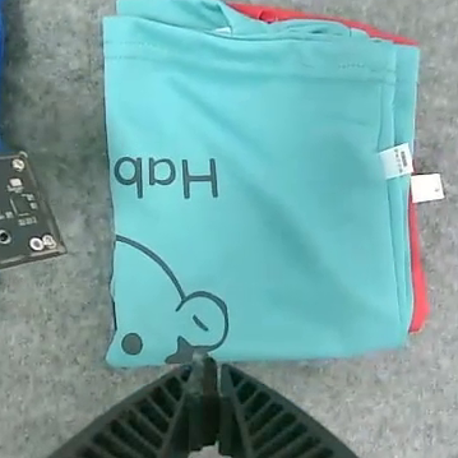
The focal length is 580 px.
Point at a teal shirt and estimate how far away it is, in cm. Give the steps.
Position in the image: (257, 206)
Opposite edges: (272, 6), (276, 358)
Apparent size = √((276 - 272)² + (358 - 6)²) = 352 px
Actual size ≈ 18.2 cm
Distance from the camera = focal length · actual size / apparent size = 580 · 18.2 / 352 = 30.0 cm
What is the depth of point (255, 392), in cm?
12.1
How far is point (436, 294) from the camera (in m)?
0.334
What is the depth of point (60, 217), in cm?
28.9
